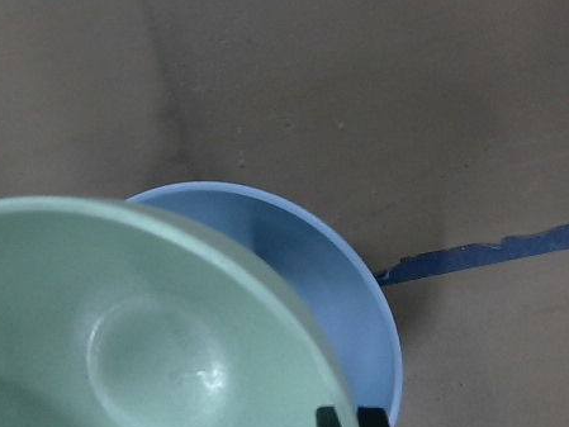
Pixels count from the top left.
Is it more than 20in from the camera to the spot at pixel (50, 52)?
No.

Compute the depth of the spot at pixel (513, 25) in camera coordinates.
Roughly 8.8in.

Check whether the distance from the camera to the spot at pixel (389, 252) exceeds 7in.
Yes.

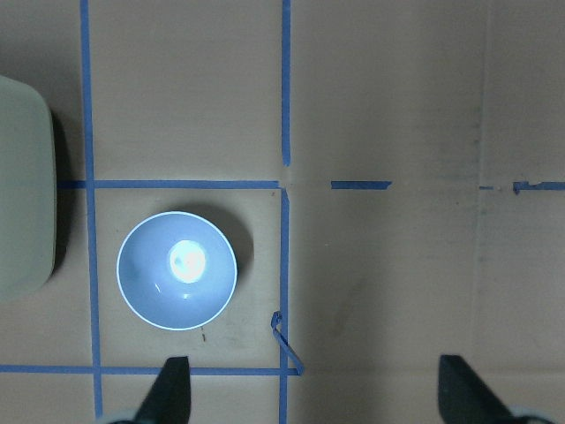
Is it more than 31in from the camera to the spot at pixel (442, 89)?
No.

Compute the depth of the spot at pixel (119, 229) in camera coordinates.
Roughly 19.6in.

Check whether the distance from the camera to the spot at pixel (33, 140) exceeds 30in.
No.

